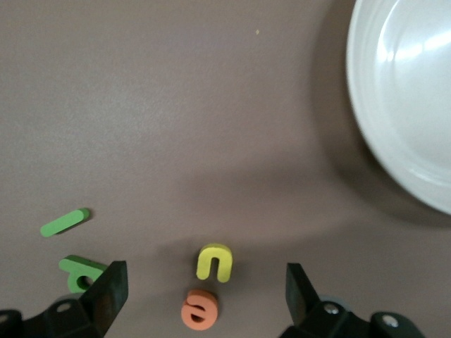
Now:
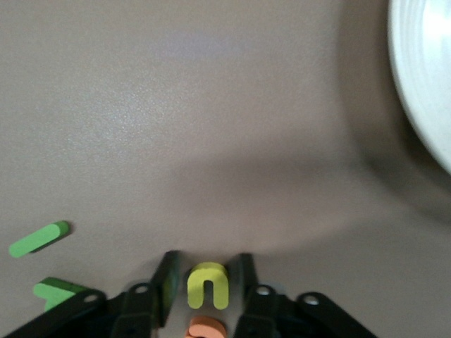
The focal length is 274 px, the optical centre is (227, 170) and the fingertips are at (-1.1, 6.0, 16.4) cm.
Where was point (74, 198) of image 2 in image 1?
[95, 189]
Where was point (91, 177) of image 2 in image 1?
[110, 172]
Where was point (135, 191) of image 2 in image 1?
[146, 184]
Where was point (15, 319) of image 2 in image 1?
[42, 289]
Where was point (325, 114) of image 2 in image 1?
[302, 128]
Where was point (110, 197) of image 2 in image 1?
[125, 189]
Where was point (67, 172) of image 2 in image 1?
[90, 167]
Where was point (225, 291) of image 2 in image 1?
[228, 268]
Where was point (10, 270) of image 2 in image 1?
[40, 247]
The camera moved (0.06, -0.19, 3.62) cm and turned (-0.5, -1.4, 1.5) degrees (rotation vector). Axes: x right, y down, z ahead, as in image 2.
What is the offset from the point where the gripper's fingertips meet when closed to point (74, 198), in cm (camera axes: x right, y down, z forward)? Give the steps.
Same point in image 1: (95, 189)
Lens distortion: small
Without the rotation = (95, 189) rotated by (0.5, 1.4, -1.5) degrees = (104, 190)
Disparity in x = 104 - 74 = 30 px
Pixels from centre = 104 - 227 = -123 px
Depth = (focal length * move right - pixels from centre * move ahead) / disparity = (274 * 0.06 - (-123) * 3.62) / 30 = (16.44 - (-445.26)) / 30 = 461.7 / 30 = 15.4 cm
Right of the camera = (x - centre x) * depth / focal length = (74 - 227) * 15.4 / 274 = -8.6 cm
Down from the camera = (y - centre y) * depth / focal length = (198 - 170) * 15.4 / 274 = 1.6 cm
Offset = (right, down, depth) - fingertips = (-8.6, 1.6, 15.4) - (-1.1, 6.0, 16.4) = (-7.5, -4.4, -1.0) cm
Between the fingers? no
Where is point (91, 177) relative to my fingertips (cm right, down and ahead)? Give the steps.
Same point in image 1: (110, 172)
Lens distortion: small
Without the rotation = (110, 172) rotated by (0.5, 1.4, -1.5) degrees = (118, 173)
Disparity in x = 118 - 91 = 27 px
Pixels from centre = 118 - 227 = -109 px
Depth = (focal length * move right - pixels from centre * move ahead) / disparity = (274 * 0.06 - (-109) * 3.62) / 27 = (16.44 - (-394.58)) / 27 = 411.02 / 27 = 15.2 cm
Right of the camera = (x - centre x) * depth / focal length = (91 - 227) * 15.2 / 274 = -7.5 cm
Down from the camera = (y - centre y) * depth / focal length = (177 - 170) * 15.2 / 274 = 0.4 cm
Offset = (right, down, depth) - fingertips = (-7.5, 0.4, 15.2) - (-1.1, 6.0, 16.4) = (-6.4, -5.6, -1.2) cm
Between the fingers? no
